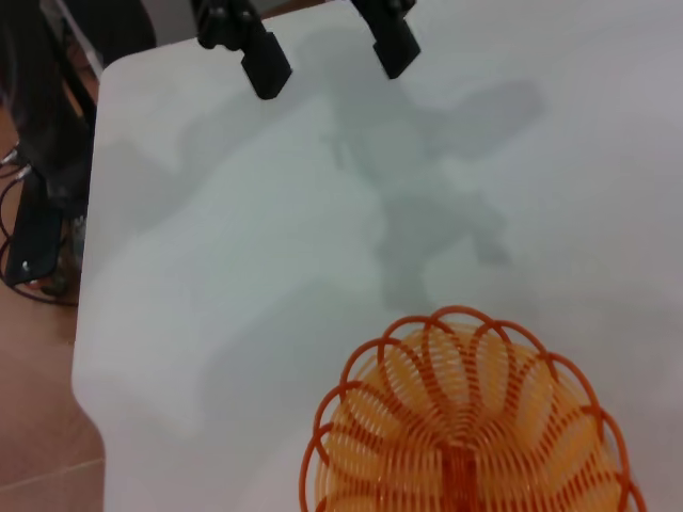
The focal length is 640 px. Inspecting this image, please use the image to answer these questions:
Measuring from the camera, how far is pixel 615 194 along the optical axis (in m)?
0.441

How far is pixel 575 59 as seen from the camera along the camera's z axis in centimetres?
54.7

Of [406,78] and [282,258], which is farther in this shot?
[406,78]

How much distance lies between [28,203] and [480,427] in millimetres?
1411

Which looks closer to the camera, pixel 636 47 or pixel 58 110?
pixel 636 47

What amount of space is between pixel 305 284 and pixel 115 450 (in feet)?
0.490

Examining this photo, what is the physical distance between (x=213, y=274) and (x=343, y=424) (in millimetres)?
182

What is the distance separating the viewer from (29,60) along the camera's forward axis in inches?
48.75

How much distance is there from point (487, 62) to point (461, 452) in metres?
0.371

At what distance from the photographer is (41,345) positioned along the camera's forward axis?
134.1 centimetres

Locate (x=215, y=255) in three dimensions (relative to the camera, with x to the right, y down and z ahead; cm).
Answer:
(-9.4, -0.2, 45.6)

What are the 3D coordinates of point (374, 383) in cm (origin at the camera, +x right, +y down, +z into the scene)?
(1.3, 6.2, 31.8)

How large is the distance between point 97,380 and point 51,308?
1113 millimetres

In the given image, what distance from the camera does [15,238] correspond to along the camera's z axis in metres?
1.403

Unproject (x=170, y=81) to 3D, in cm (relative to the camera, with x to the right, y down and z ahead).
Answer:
(-16.8, -16.7, 61.4)

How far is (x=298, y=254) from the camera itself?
17.49 inches

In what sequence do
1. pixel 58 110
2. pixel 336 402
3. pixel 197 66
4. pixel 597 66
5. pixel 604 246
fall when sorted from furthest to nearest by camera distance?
pixel 58 110, pixel 197 66, pixel 597 66, pixel 604 246, pixel 336 402

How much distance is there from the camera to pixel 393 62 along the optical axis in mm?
312

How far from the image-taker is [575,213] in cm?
43.4

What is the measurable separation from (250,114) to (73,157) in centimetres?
102.0

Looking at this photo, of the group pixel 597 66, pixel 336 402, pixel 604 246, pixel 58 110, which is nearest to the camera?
pixel 336 402

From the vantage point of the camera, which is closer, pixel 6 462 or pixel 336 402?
pixel 336 402

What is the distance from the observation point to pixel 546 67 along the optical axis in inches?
21.45
